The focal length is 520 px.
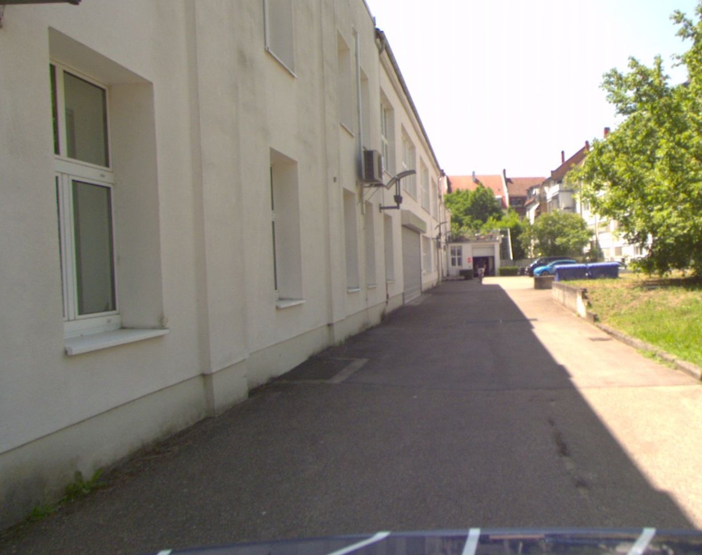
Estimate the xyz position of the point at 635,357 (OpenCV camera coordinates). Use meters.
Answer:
(4.29, 1.23, 7.06)

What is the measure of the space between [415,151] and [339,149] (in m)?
15.2

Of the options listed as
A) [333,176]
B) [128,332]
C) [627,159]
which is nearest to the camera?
[128,332]

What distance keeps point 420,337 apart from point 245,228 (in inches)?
252

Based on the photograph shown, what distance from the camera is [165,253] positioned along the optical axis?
215 inches

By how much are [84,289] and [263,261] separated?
95.6 inches

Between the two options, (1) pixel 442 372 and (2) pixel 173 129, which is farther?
(1) pixel 442 372

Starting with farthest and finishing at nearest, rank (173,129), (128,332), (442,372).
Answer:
(442,372) > (173,129) > (128,332)

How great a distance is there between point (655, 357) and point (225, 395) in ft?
19.5

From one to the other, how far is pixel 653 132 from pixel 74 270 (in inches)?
579

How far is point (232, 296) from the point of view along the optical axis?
6443 millimetres

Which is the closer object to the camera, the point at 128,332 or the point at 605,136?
the point at 128,332

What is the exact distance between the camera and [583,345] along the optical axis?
27.9 ft

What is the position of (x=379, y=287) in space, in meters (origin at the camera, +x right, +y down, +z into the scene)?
(0.94, 0.28, 15.02)

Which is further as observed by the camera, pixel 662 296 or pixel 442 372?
pixel 662 296

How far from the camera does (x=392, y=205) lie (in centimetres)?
1832

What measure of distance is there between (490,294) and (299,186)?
15.0 metres

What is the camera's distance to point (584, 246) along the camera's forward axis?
62121 mm

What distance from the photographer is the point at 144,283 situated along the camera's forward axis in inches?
207

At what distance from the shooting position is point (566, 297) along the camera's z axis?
51.7ft

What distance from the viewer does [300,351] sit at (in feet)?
28.8

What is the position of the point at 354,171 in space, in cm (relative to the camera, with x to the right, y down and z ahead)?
(20, -253, 1270)

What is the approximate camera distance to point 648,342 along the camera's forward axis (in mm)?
7612
